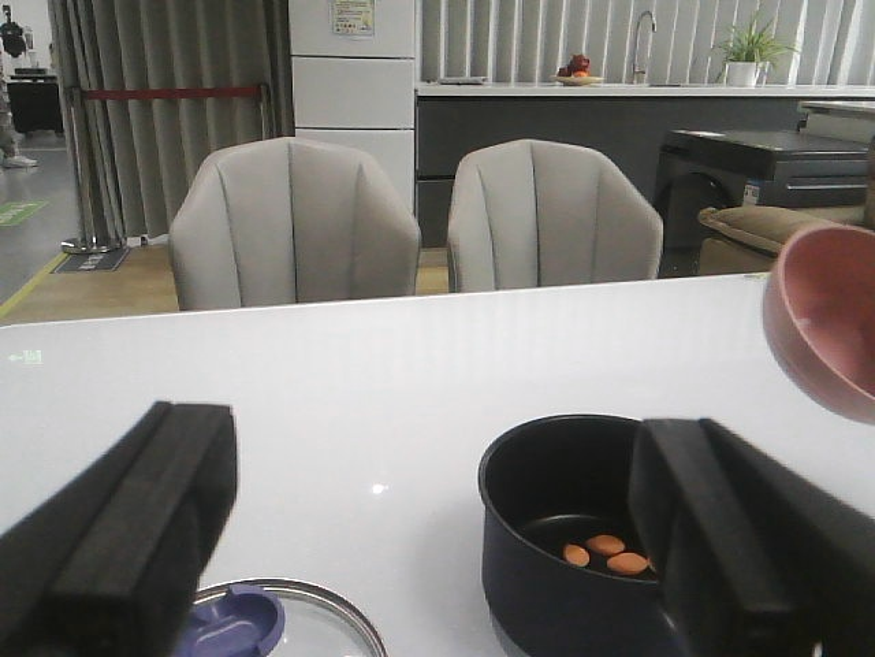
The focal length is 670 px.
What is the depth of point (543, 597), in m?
0.37
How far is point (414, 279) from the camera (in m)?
1.29
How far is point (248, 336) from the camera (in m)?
0.83
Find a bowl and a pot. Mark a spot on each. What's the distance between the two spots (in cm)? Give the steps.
Bowl: at (818, 300), depth: about 46.1 cm
Pot: at (554, 475), depth: about 50.8 cm
Difference in the image plane: about 21.5 cm
Depth difference = 50.8 - 46.1 = 4.7 cm
Total distance = sqrt(difference in the image plane^2 + depth difference^2) = sqrt(21.5^2 + 4.7^2) = 22.0 cm
